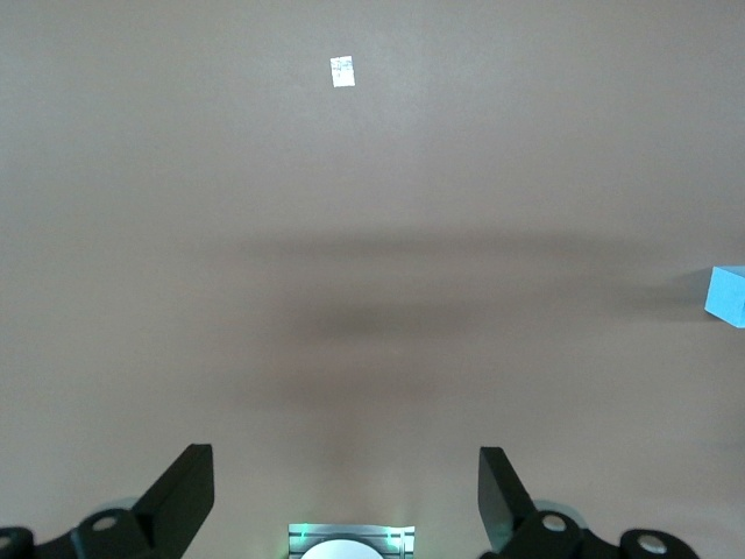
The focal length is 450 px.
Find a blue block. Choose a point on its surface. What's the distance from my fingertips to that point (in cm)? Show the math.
Where the fingertips would meet: pixel (347, 455), depth ≈ 16.4 cm
Blue block: pixel (725, 299), depth ≈ 55.0 cm
Ahead = object depth - fingertip depth = 55.0 - 16.4 = 38.6 cm
Right of the fingertips ≈ 44.0 cm
Down from the fingertips ≈ -4.3 cm
Distance = √(ahead² + right² + down²) = √(38.6² + 44.0² + (-4.3)²) = 58.7 cm
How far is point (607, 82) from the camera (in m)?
0.495
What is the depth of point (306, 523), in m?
0.702
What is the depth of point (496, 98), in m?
0.502
